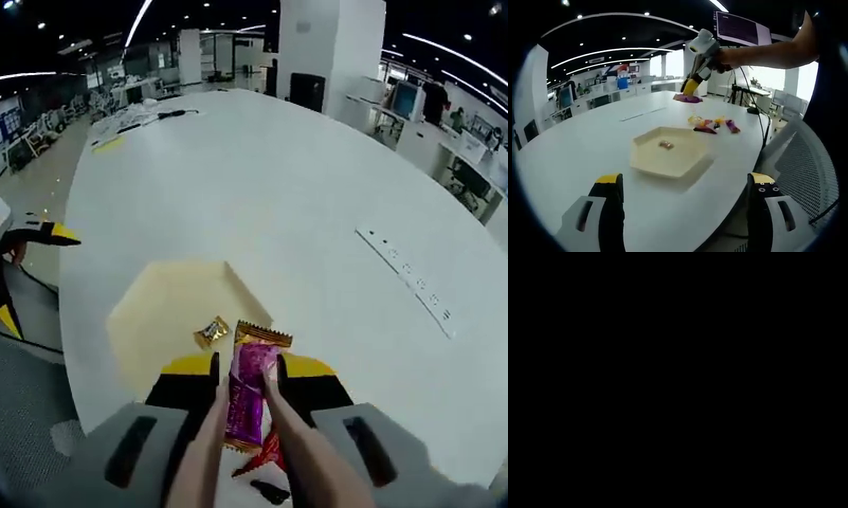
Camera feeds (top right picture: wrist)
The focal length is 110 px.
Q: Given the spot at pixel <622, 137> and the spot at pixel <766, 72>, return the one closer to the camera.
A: spot at pixel <622, 137>
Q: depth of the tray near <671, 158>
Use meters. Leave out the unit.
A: 0.286
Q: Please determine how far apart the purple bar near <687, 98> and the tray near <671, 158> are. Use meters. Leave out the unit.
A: 0.170
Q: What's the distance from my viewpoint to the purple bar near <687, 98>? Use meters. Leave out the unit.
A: 0.310
